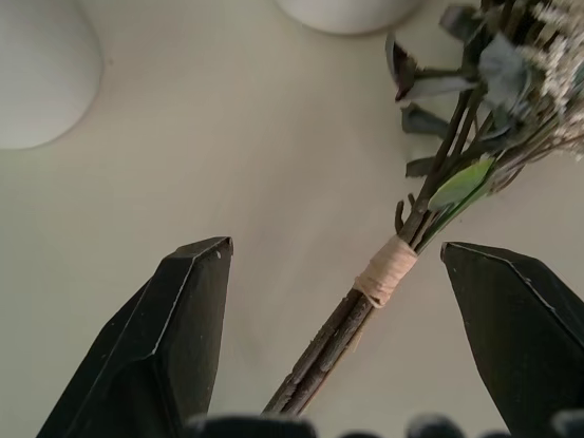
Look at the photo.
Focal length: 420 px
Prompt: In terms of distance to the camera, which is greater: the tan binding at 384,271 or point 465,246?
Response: tan binding at 384,271

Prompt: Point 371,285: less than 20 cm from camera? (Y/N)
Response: Y

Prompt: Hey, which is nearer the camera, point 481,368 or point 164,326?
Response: point 164,326

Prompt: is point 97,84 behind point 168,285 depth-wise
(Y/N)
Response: Y

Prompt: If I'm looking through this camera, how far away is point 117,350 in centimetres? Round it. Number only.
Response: 6

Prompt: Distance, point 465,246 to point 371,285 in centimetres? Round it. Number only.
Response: 5

